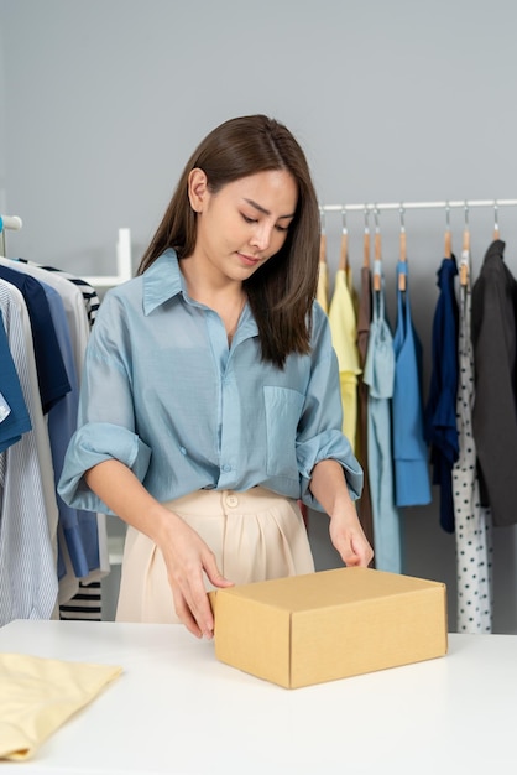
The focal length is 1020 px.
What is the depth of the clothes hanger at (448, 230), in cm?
299.8
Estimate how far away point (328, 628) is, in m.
1.168
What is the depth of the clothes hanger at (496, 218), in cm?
297.3
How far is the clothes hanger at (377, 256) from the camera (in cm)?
300.7
